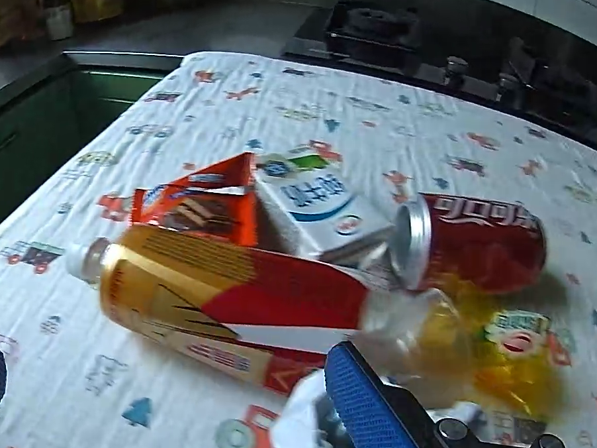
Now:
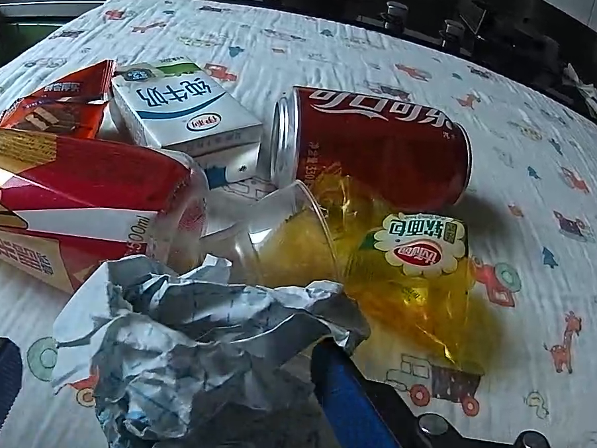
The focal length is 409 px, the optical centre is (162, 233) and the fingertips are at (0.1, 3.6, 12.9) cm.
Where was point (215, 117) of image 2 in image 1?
[356, 220]
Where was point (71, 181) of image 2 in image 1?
[277, 299]
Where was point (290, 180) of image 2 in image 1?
[421, 281]
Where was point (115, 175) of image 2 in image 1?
[313, 294]
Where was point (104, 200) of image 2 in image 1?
[310, 319]
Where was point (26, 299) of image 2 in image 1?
[205, 386]
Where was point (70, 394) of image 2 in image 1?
out of view
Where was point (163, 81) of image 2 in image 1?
[300, 176]
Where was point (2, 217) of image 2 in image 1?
[209, 327]
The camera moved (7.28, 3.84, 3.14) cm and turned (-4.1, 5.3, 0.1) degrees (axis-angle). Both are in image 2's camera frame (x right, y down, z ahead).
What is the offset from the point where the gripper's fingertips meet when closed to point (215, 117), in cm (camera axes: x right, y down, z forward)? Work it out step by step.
Same point in image 1: (356, 220)
Lens distortion: too large to triangulate
Depth ≈ 22.1 cm
Right of the camera ≈ 3.0 cm
Down from the camera ≈ -6.5 cm
Offset = (right, down, depth) − fingertips = (3.0, -6.5, 22.1) − (0.1, 3.6, 12.9) = (2.9, -10.1, 9.2) cm
Between the fingers? no
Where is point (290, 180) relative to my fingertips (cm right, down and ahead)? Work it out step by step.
Same point in image 1: (421, 281)
Lens distortion: too large to triangulate
Depth ≈ 19.9 cm
Right of the camera ≈ 6.5 cm
Down from the camera ≈ -2.7 cm
Offset = (right, down, depth) − fingertips = (6.5, -2.7, 19.9) − (0.1, 3.6, 12.9) = (6.4, -6.3, 7.0) cm
Between the fingers? no
